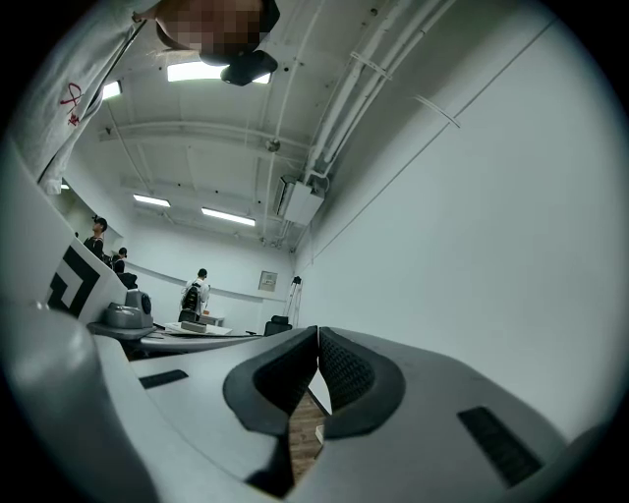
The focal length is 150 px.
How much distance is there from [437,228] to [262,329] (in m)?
4.464

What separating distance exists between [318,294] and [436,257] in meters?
1.749

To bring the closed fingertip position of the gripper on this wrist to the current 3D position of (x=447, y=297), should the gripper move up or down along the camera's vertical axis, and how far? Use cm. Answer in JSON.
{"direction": "down", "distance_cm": 16.6}

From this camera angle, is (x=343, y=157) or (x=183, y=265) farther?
(x=183, y=265)

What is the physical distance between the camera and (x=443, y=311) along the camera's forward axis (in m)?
0.565

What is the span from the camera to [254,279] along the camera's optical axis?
4160mm

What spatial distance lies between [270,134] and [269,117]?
0.280 meters

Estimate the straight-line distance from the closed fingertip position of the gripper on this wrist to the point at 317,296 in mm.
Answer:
2208

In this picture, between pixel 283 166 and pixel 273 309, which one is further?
pixel 273 309

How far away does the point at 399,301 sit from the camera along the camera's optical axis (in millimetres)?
852

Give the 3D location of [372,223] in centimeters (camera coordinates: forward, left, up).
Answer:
(129.6, -51.3, 26.2)

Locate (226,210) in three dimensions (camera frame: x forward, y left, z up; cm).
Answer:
(352.0, 240.2, 110.3)

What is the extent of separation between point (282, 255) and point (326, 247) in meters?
2.714

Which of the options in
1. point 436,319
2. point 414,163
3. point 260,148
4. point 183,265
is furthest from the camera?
point 183,265

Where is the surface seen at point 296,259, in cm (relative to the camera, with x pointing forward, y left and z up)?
(437.6, 61.1, -23.2)

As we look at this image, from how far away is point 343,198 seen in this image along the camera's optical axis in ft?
6.652

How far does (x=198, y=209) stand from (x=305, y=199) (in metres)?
3.375

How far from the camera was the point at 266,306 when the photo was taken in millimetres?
4044

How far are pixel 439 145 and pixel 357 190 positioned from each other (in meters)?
1.051

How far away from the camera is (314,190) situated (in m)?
2.281

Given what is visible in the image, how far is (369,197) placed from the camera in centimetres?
141.9

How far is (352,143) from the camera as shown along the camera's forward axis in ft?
6.511

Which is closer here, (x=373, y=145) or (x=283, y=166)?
(x=373, y=145)

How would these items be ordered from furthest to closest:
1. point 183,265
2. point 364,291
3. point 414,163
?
1. point 183,265
2. point 364,291
3. point 414,163

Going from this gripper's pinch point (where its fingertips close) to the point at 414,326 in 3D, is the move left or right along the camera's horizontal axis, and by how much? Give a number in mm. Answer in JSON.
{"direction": "right", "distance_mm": 558}

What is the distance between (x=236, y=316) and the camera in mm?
3658

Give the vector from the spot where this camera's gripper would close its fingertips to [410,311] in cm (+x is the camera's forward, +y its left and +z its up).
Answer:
(64.6, -55.5, -29.9)
